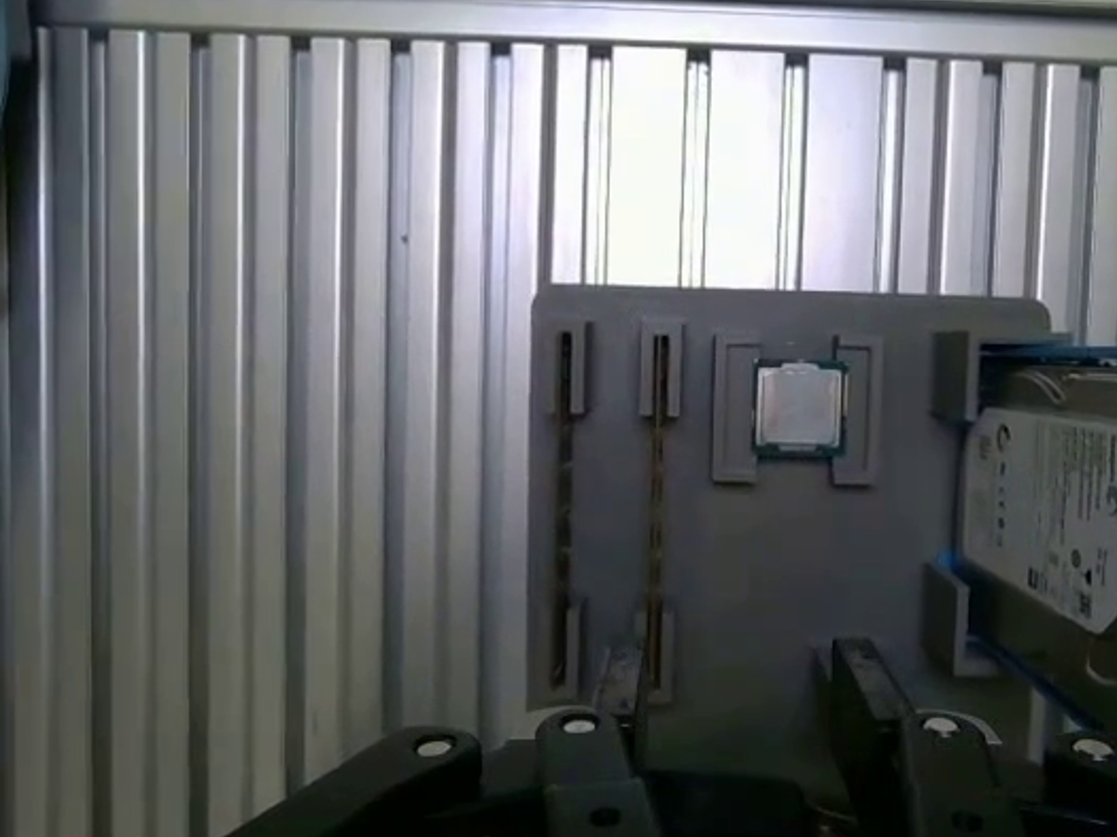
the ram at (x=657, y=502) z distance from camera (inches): 13
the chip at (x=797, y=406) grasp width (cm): 3
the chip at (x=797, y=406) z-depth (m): 0.32
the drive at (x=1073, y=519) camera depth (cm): 24
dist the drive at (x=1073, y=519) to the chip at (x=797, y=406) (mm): 109
